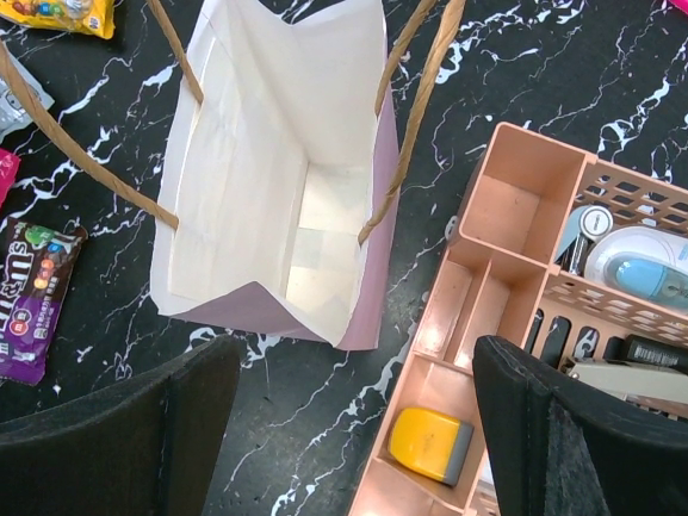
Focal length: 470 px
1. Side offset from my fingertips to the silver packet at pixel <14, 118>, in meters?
0.290 m to the left
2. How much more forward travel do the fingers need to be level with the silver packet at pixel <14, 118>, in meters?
Roughly 0.276 m
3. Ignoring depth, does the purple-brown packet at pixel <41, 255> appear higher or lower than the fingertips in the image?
Higher
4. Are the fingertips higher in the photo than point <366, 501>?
Yes
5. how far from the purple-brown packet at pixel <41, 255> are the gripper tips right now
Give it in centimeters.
Roughly 34.1 cm
